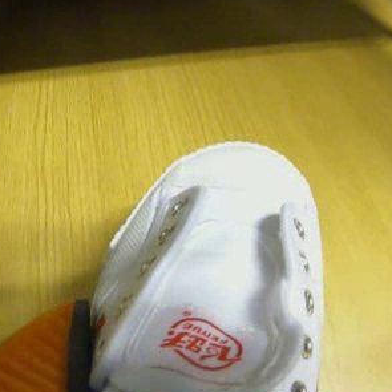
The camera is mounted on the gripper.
What is the depth value of pixel [242, 93]? (in inches)
12.6
pixel [3, 194] further from lens than pixel [327, 99]
No.
Tell me the distance between pixel [242, 93] and pixel [84, 202]. (in inches)
6.1
What's the depth to pixel [32, 150]? (in inches)
10.7
Is pixel [169, 382] nearer to the point the photo was taken from than pixel [65, 37]?
Yes.
Could you estimate how far pixel [84, 202] is from the camera? (in inches)
10.1
